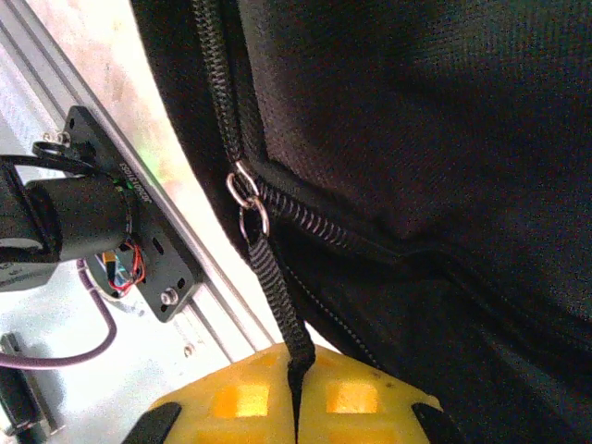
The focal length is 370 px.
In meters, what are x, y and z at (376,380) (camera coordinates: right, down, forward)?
(0.016, 0.031, 0.072)

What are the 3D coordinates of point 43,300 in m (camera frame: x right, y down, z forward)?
(-0.321, 0.094, 0.456)

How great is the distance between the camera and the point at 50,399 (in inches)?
19.97

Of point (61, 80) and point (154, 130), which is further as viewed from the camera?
point (61, 80)

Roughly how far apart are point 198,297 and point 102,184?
0.374 ft

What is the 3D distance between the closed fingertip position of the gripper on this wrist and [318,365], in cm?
1.5

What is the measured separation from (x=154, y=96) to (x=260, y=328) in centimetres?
18.5

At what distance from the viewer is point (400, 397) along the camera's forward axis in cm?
6.6

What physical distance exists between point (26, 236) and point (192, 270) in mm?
104

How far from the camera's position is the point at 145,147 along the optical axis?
0.283m

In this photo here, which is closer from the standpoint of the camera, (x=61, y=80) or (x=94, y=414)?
(x=61, y=80)

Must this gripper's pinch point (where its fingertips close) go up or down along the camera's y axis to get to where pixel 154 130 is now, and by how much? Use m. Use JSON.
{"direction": "up", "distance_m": 0.107}

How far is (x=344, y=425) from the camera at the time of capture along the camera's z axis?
6.0 centimetres

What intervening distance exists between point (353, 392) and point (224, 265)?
0.198m

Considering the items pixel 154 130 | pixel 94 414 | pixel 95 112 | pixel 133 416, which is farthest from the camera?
pixel 94 414

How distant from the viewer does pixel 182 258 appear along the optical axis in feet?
0.884

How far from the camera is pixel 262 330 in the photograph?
250 mm

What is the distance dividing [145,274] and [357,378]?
265 mm

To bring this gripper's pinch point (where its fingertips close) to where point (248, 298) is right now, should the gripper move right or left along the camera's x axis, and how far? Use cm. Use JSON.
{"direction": "left", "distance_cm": 3.4}

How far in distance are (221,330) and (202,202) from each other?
9.8 centimetres

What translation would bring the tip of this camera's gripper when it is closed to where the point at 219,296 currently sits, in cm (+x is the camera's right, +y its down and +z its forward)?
(-5.7, 1.7, 17.5)

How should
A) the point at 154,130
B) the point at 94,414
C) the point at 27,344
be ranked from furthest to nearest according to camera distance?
1. the point at 27,344
2. the point at 94,414
3. the point at 154,130

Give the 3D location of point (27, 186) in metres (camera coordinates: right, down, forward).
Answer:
(-0.189, -0.028, 0.253)

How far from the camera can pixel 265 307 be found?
0.245 meters

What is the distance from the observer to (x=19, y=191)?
22.8 centimetres

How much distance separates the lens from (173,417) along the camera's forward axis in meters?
0.060

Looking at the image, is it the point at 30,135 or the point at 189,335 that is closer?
the point at 189,335
